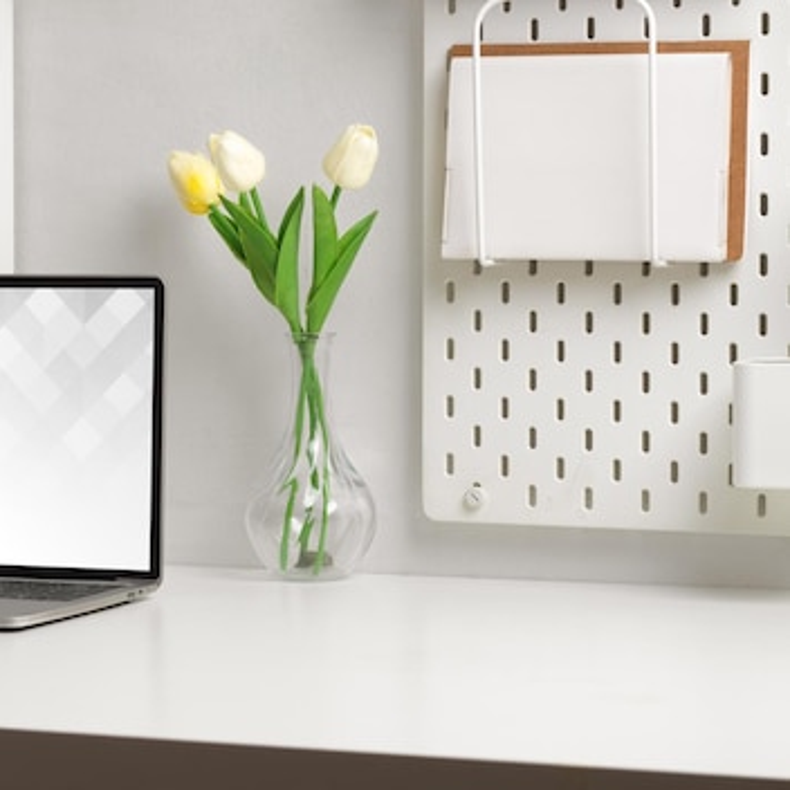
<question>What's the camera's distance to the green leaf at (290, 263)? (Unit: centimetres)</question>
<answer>approx. 239 cm</answer>
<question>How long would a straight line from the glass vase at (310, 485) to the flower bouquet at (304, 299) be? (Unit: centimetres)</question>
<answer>approx. 17 cm</answer>
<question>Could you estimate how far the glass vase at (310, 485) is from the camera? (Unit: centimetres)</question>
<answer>approx. 238 cm</answer>
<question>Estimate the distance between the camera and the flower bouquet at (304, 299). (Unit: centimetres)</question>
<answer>approx. 247 cm</answer>
